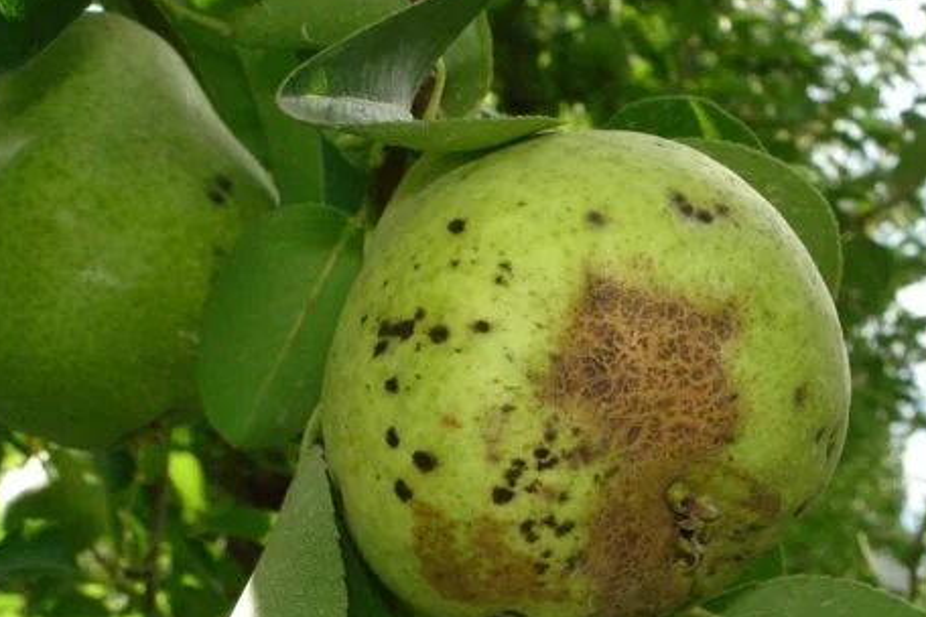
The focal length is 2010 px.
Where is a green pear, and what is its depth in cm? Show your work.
Pixel: (581, 388)
Opposite edges: (362, 551), (792, 234)
Size in pixels = √((792 − 362)² + (551 − 234)²) = 534 px
Physical size ≈ 6.7 cm
Depth = focal length × physical size ÷ size in pixels = 2010 × 6.7 ÷ 534 = 25.2 cm
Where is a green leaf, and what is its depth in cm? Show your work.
Pixel: (354, 13)
Opposite edges: (240, 11), (490, 65)
Size in pixels = √((490 − 240)² + (65 − 11)²) = 256 px
Physical size ≈ 3.7 cm
Depth = focal length × physical size ÷ size in pixels = 2010 × 3.7 ÷ 256 = 29.1 cm
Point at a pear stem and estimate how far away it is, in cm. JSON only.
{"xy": [175, 5], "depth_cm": 31.7}
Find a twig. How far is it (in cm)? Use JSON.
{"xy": [151, 613], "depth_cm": 42.7}
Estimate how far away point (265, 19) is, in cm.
28.6
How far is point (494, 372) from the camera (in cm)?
24.2
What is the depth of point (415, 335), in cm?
24.7
